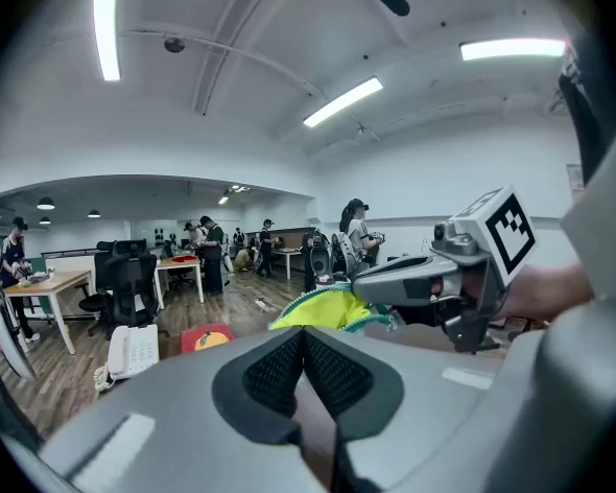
### How far are the surface at x=353, y=153 and the surface at x=218, y=248 from each other? Round it.
About 11 feet

### Which of the surface at x=359, y=134 and the surface at x=234, y=315 is the camera farther from?
The surface at x=359, y=134

### Estimate depth: the surface at x=366, y=189. Round it.
About 10 feet

